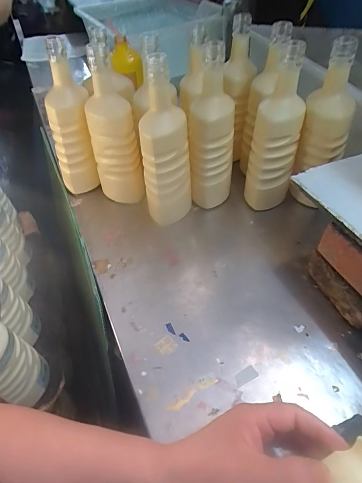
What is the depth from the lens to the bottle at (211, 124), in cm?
52.4
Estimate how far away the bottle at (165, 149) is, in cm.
49.6
